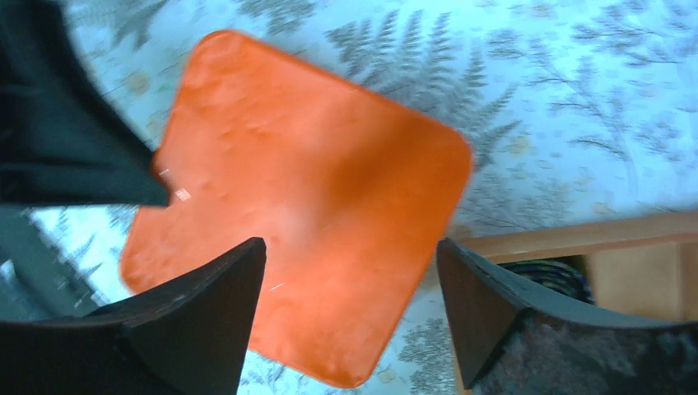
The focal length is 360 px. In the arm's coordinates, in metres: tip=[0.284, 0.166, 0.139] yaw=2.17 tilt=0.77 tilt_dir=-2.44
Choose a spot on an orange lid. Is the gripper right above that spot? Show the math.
Orange lid: pixel (301, 164)
Where the gripper would land: (363, 218)
Offset right in the image ≈ -0.038 m
Offset up in the image ≈ 0.035 m
Image right, in the arm's axes = (cos(yaw), sin(yaw)) = (cos(2.17), sin(2.17)) = (-0.564, 0.826)
Image up, in the arm's axes = (-sin(yaw), cos(yaw)) = (-0.826, -0.564)
Move = offset right * image right + offset up * image up = -0.038 * (-0.564, 0.826) + 0.035 * (-0.826, -0.564) = (-0.007, -0.051) m
Goal = tip + move = (0.284, 0.166) + (-0.007, -0.051) = (0.277, 0.115) m
Distance to move = sqrt((-0.007)^2 + (-0.051)^2) = 0.051 m
Lined up (within 0.02 m)? 0.051 >= 0.02, so no
